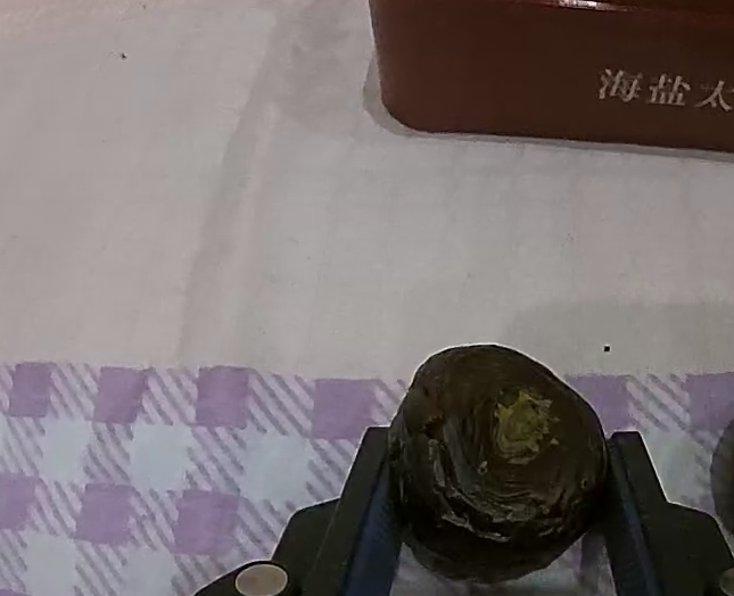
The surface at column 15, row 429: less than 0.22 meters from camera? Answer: Yes.
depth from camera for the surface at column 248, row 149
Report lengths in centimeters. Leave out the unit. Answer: 17.6
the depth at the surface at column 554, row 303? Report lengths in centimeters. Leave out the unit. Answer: 14.5
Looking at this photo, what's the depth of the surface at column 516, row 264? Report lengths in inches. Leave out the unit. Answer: 5.9
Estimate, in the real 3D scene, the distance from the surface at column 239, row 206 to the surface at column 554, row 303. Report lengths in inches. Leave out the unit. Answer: 3.1
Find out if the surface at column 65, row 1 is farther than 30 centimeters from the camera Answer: No.
